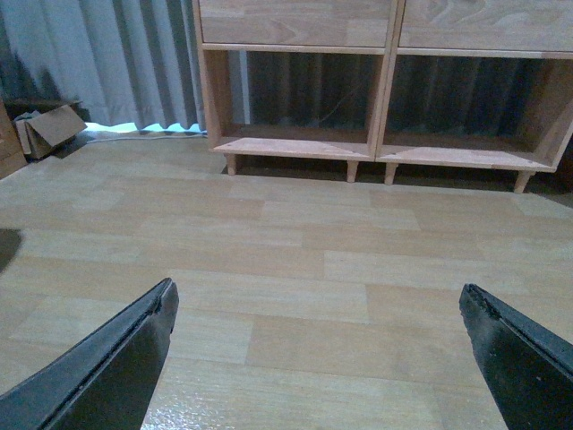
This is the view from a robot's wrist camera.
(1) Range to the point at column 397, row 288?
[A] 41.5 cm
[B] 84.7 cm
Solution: B
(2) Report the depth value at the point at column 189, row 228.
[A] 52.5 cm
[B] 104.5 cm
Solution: B
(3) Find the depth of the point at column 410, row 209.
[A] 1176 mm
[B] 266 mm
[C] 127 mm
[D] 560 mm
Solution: A
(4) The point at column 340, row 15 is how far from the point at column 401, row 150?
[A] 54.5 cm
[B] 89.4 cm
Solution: A
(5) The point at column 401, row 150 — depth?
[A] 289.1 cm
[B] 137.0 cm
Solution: B
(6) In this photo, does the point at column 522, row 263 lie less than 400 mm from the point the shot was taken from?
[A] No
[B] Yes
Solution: A
